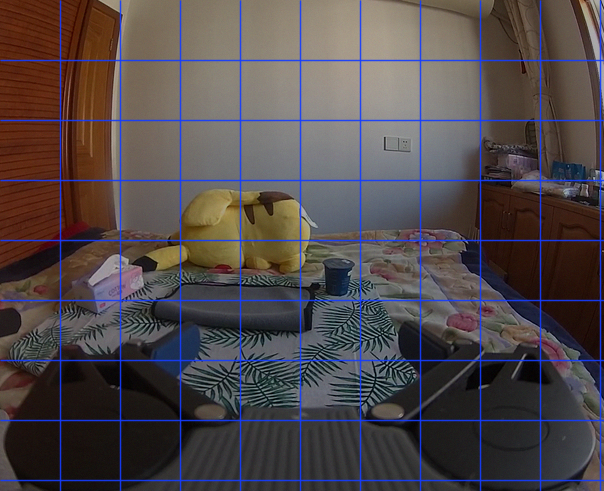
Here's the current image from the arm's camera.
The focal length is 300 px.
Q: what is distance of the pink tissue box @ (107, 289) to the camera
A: 1.7 feet
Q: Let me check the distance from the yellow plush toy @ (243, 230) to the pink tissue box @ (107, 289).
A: 1.3 feet
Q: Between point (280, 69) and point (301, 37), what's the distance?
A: 0.9 feet
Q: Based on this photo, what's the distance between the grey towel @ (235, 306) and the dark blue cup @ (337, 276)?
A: 0.7 feet
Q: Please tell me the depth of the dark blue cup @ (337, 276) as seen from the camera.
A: 2.0 feet
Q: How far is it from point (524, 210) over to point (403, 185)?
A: 2.5 feet
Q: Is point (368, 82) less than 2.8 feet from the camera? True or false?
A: false
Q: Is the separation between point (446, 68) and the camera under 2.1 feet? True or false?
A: false
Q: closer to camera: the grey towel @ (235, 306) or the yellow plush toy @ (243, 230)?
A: the grey towel
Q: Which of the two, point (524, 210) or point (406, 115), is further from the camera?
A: point (406, 115)
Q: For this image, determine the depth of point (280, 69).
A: 5.2 feet
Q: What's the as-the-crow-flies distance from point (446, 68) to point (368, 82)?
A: 1.8 feet
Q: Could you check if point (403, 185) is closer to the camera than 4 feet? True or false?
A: false
